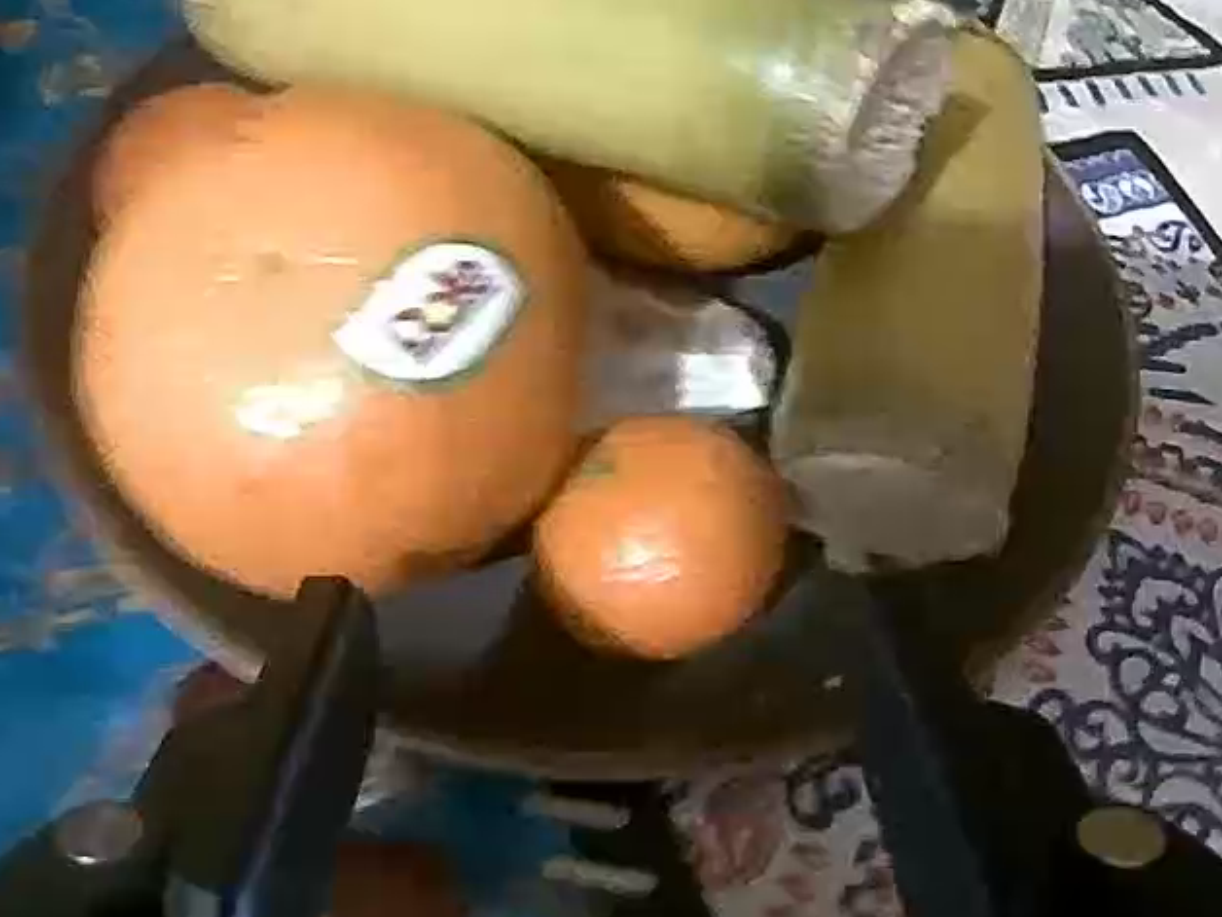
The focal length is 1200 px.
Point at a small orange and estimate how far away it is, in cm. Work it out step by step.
Location: (662, 544)
Edge pixels: (589, 643), (740, 438)
Size in pixels = sqrt((740 - 589)^2 + (643 - 438)^2) = 255 px
Actual size: about 3.3 cm
Depth = focal length * actual size / size in pixels = 1200 * 3.3 / 255 = 15.5 cm
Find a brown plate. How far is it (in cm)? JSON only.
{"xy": [489, 684], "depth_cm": 14.8}
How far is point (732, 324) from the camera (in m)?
0.191
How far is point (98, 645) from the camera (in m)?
0.158
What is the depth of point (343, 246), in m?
0.130
